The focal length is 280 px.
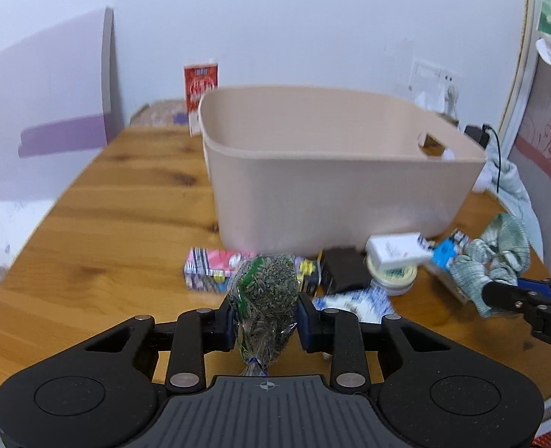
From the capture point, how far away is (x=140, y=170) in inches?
15.09

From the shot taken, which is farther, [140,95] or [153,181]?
[140,95]

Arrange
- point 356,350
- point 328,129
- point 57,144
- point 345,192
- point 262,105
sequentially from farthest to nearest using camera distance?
point 57,144 > point 328,129 > point 262,105 > point 345,192 > point 356,350

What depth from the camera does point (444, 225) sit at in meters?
0.284

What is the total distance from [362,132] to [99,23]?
0.669 meters

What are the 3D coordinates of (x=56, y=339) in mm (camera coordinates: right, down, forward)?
(-189, 99, 174)

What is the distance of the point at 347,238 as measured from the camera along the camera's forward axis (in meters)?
0.247

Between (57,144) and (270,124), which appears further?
(57,144)

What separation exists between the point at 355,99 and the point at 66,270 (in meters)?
0.421

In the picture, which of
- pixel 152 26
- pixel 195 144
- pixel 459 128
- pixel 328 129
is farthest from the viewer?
pixel 459 128

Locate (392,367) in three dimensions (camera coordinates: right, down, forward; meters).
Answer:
(0.036, 0.044, 0.073)

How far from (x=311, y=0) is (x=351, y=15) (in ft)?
0.334

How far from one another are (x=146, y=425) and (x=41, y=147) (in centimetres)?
90.1

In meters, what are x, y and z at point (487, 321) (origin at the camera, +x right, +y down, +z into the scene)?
(0.220, 0.098, 0.218)

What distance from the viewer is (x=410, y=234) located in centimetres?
25.4

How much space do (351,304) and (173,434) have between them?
186 millimetres

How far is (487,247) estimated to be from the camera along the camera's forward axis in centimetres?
18.8

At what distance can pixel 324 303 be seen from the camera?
0.208 metres

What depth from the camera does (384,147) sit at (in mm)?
411

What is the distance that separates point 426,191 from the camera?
0.225 meters

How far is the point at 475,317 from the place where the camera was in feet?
0.732

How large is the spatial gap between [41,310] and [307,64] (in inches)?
27.92

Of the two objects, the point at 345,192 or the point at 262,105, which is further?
the point at 262,105
